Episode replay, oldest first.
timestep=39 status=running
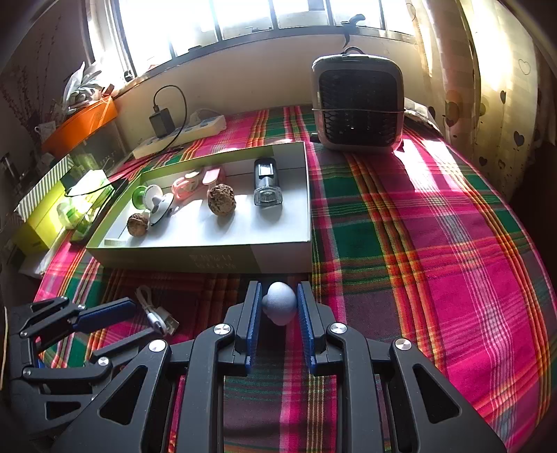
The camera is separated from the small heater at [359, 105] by 204 mm.
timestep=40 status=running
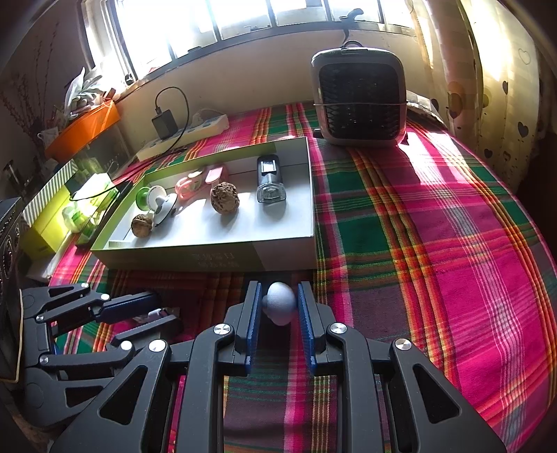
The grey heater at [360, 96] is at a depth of 195 mm.
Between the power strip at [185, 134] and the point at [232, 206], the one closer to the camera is the point at [232, 206].
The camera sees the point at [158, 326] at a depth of 117 mm.
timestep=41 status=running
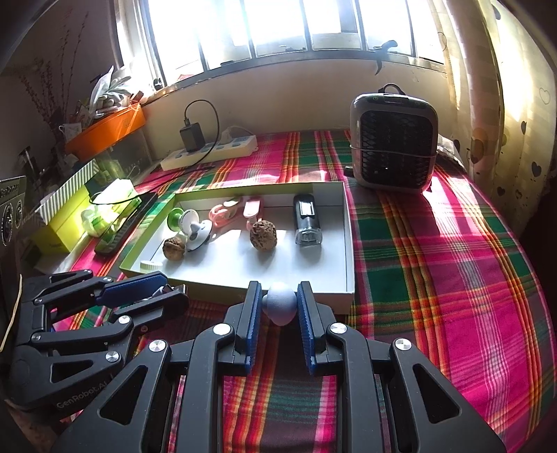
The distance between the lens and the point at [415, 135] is 194 mm.
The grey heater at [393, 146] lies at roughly 216 mm from the camera.
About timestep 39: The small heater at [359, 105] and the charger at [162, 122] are 431 mm apart.
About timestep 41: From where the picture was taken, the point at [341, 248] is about 210 mm away.
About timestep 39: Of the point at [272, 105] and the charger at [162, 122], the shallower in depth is the charger at [162, 122].
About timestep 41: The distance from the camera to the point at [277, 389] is 126 mm.
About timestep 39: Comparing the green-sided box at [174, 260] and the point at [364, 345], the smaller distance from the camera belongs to the point at [364, 345].
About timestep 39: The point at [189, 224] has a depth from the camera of 213 mm.
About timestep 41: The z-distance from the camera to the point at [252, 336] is 77 mm.
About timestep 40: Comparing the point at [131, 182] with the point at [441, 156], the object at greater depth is the point at [131, 182].
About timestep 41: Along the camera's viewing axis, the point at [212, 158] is 449 mm out.
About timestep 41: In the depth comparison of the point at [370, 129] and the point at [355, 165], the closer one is the point at [370, 129].
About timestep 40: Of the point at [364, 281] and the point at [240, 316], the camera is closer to the point at [240, 316].
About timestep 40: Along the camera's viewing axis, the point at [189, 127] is 438 mm out.
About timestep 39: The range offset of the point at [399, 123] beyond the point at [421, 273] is 71 mm.
